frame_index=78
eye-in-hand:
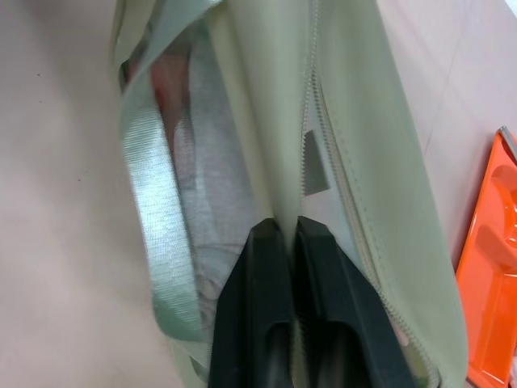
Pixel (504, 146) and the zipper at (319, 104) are 472 mm apart.
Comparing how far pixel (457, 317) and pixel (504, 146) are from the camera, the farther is pixel (504, 146).
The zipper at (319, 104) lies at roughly 110 mm from the camera.
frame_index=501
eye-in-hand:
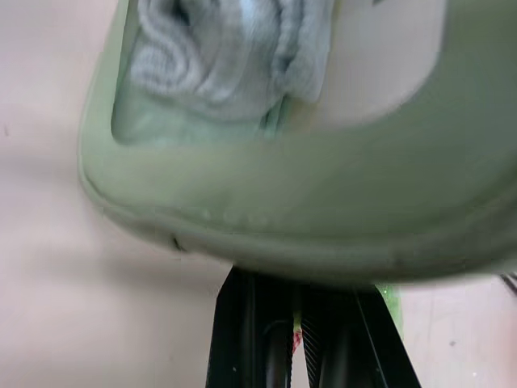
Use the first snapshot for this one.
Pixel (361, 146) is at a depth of 112 mm.
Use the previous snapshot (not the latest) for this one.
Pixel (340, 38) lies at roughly 112 mm from the camera.
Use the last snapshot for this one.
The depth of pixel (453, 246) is 81 mm.
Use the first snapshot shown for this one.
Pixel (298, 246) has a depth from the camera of 80 mm.
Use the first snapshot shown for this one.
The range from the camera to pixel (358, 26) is 114 mm.
